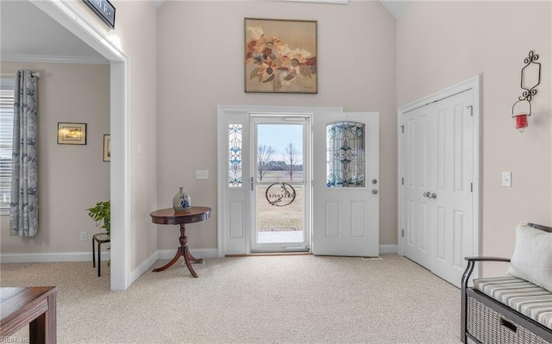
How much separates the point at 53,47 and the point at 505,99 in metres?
4.92

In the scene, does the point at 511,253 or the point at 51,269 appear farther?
the point at 51,269

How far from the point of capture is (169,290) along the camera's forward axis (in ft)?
9.21

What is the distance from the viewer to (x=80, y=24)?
211 cm

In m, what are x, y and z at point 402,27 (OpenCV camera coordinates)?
(1.79, -2.05, 3.92)

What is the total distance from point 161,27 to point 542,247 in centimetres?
455

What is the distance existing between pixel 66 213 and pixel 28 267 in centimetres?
75

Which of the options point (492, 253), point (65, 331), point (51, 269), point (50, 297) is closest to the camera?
point (50, 297)

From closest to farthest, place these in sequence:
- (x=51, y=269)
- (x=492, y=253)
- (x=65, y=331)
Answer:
(x=65, y=331)
(x=492, y=253)
(x=51, y=269)

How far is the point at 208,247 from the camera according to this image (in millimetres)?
3896

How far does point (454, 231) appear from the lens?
9.66 ft

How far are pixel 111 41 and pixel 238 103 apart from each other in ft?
5.59

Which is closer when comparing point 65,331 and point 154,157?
point 65,331

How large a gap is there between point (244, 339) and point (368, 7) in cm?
441

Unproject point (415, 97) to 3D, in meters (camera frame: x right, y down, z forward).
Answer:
(1.82, -0.97, 3.62)

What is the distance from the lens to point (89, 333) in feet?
6.79

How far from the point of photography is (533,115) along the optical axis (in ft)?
7.01

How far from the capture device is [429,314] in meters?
2.32

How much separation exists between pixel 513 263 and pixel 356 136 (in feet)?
7.74

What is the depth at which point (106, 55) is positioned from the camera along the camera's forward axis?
2629 millimetres

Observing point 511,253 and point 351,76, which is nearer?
point 511,253

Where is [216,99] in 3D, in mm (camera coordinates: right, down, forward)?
(-830, -1018, 3898)

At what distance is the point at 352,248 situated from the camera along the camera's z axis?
153 inches
